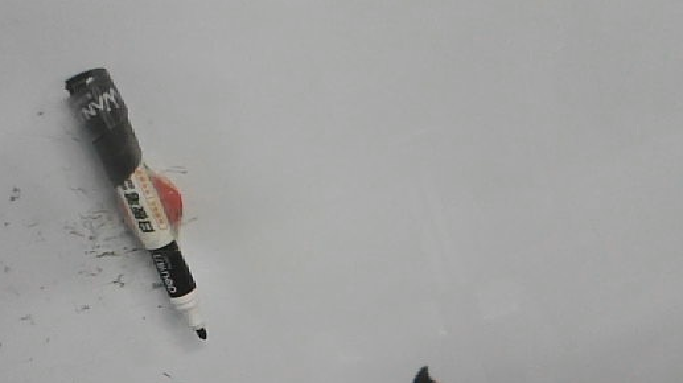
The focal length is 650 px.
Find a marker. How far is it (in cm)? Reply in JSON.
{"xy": [97, 102], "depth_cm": 27.1}
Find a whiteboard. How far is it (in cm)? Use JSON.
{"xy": [472, 189], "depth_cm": 35.4}
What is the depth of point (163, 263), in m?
0.310
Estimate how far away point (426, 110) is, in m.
0.330
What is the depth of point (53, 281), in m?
0.330
